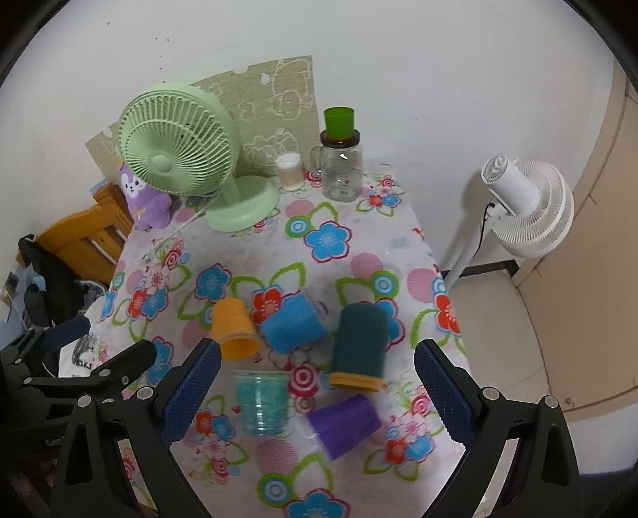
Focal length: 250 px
**Question:** Please report the distance between the lens and the purple cup at pixel <345, 424>. Use m.
**Answer:** 0.227 m

**Question:** Kindly provide the distance between the purple cup at pixel <345, 424> and the orange cup at pixel <233, 329>. Use m.
**Answer:** 0.179 m

**Question:** How far away does the blue cup at pixel <293, 327> sit from the point where this was shot (m)?
**Answer:** 0.298 m

**Question:** Pick the farther one: the orange cup at pixel <233, 329> or point <278, 125>.
**Answer:** Point <278, 125>

**Question:** Estimate the camera's range to point <229, 214>. Use m.
**Answer:** 0.481 m

**Question:** How far from the blue cup at pixel <293, 327> is point <182, 387> (m)?
**Answer:** 0.229 m

**Question:** What's the z-distance of point <182, 387> from the camera (m)?
**Answer:** 0.072 m

